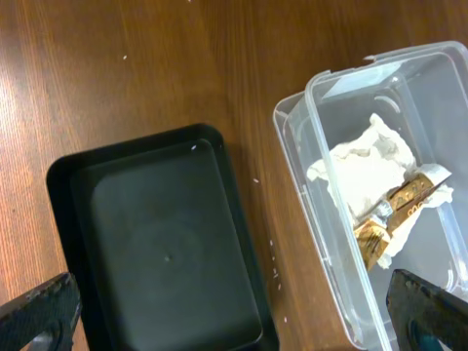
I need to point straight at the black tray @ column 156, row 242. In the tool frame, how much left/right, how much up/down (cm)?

You'd move 9.3 cm left and 15.6 cm down.

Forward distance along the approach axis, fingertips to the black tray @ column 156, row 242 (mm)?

223 mm along the approach axis.

